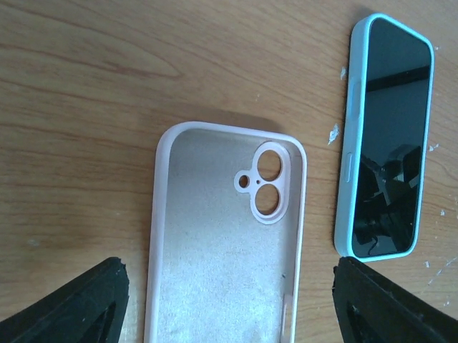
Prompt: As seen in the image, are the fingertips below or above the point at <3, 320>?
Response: above

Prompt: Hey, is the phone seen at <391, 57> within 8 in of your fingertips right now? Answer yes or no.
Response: yes

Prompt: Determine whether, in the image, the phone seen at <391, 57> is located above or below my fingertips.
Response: above

